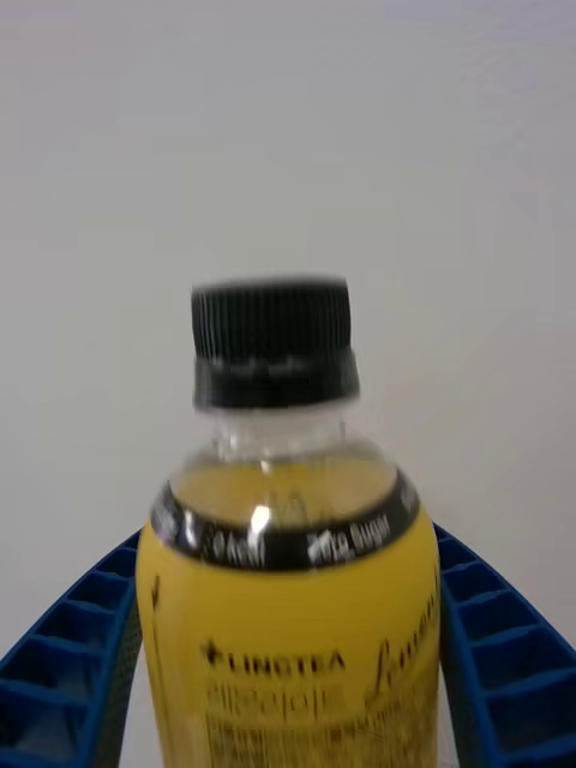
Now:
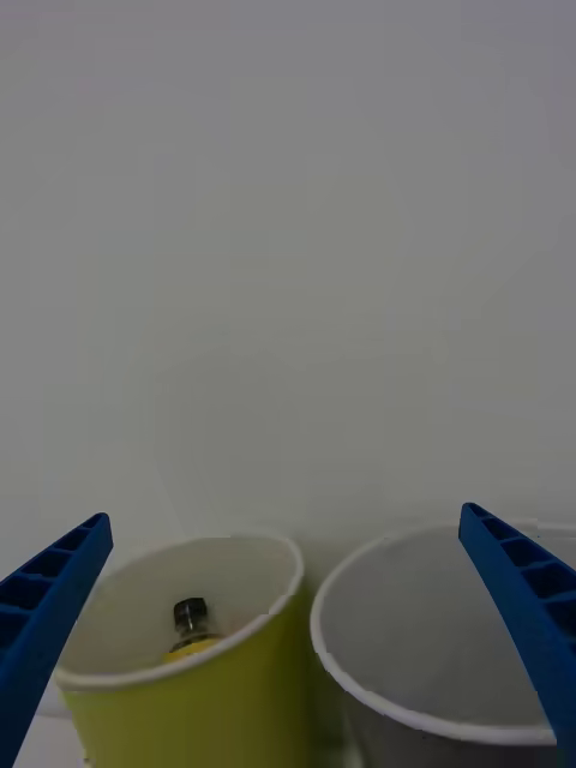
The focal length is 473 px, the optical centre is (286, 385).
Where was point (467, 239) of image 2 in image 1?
out of view
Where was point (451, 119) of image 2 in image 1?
out of view
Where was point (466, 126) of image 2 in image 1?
out of view
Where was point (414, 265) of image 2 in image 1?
out of view
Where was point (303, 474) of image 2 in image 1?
out of view
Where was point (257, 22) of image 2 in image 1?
out of view
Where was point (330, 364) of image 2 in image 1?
out of view
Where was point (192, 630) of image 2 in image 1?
out of view
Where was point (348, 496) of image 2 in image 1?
out of view
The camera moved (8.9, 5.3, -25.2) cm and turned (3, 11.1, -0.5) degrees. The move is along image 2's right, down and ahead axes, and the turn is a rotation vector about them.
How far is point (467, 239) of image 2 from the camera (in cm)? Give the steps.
Match in image 1: out of view, so can't triangulate
Depth by eye ≈ 33.1 cm
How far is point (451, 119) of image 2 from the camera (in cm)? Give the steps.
Match in image 1: out of view, so can't triangulate
Depth by eye ≈ 32.5 cm
